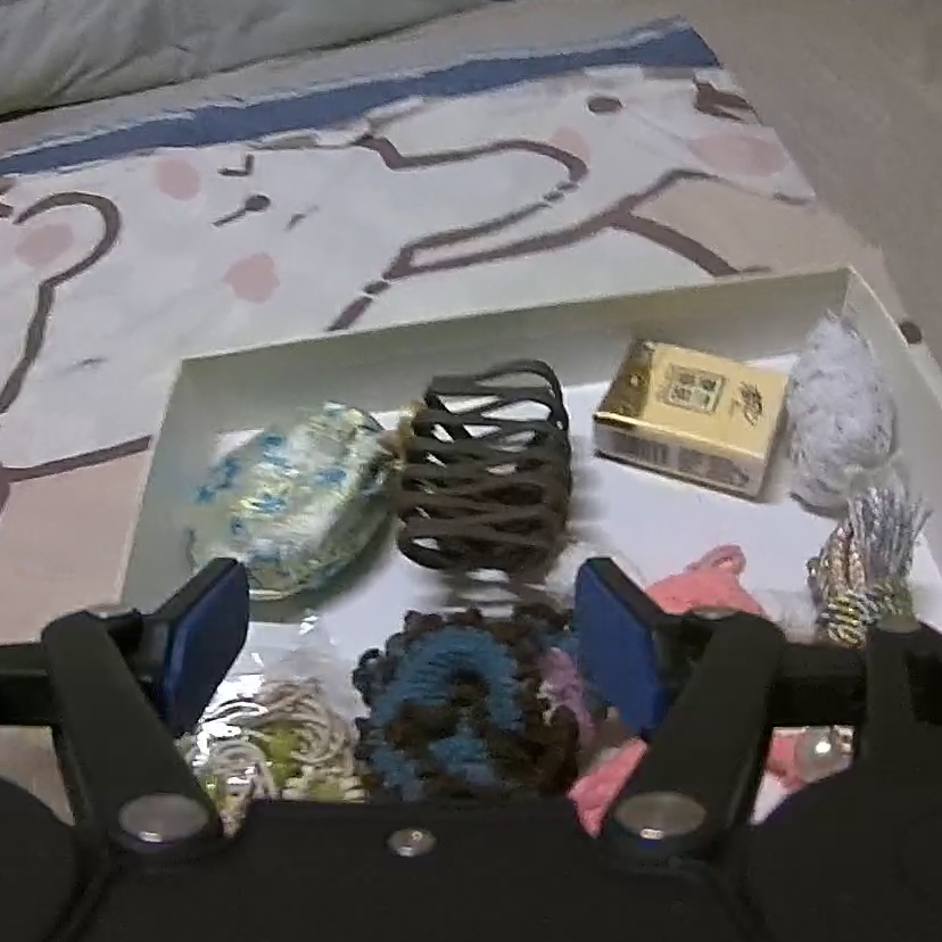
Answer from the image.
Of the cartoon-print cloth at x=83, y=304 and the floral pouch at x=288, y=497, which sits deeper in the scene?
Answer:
The cartoon-print cloth
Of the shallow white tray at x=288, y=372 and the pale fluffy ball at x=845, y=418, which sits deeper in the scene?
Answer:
The shallow white tray
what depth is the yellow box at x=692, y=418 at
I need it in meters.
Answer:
~0.333m
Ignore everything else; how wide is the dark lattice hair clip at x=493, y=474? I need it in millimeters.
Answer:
~64mm
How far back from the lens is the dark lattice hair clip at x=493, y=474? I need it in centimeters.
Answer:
~30.9cm
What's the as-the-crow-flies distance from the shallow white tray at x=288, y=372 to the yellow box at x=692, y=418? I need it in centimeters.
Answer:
~17.9cm
